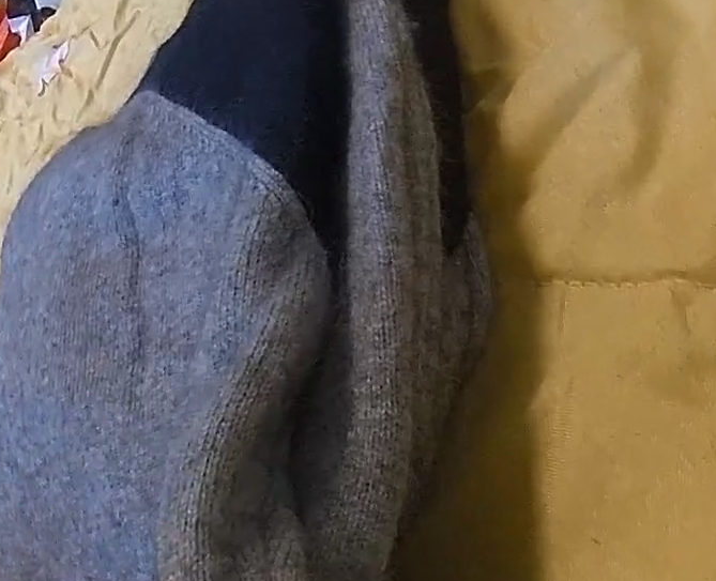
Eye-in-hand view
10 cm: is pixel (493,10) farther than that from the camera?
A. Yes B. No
A

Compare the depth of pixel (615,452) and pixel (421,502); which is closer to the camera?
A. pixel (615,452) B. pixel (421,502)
A

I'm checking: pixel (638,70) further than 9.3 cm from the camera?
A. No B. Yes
B

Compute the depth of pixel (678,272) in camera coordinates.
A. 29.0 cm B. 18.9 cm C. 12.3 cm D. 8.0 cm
C

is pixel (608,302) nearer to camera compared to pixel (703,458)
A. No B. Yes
A

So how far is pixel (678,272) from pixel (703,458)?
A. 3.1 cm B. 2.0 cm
A

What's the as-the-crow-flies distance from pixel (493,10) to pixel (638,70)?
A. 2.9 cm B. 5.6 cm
B

